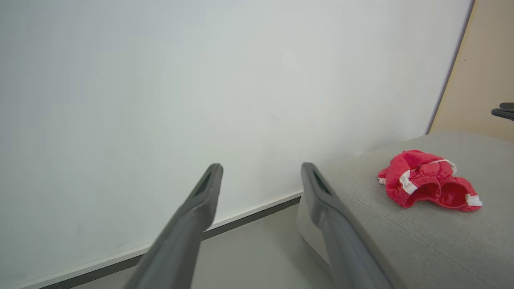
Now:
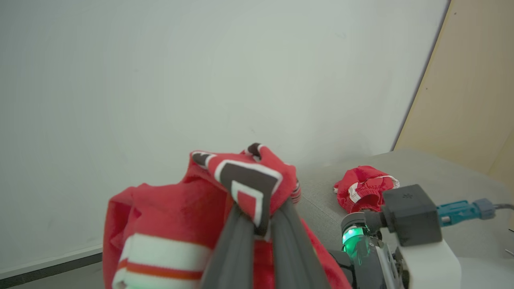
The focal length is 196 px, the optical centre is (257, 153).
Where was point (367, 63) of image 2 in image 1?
[398, 36]
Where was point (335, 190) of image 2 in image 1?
[381, 180]
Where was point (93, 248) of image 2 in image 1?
[123, 253]
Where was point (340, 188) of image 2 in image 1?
[389, 178]
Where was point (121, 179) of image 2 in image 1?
[145, 182]
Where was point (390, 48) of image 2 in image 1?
[422, 18]
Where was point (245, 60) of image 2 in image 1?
[266, 42]
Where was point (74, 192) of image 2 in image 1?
[98, 198]
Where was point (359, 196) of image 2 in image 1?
[415, 186]
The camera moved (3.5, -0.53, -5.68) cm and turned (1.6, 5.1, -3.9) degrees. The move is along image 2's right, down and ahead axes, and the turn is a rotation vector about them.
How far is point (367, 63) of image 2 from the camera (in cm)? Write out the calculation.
Same point in image 1: (398, 36)
Lens distortion: too large to triangulate
Depth by eye ~ 100.9 cm
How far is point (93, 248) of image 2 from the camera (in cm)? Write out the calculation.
Same point in image 1: (123, 253)
Lens distortion: too large to triangulate
Depth by eye ~ 60.3 cm
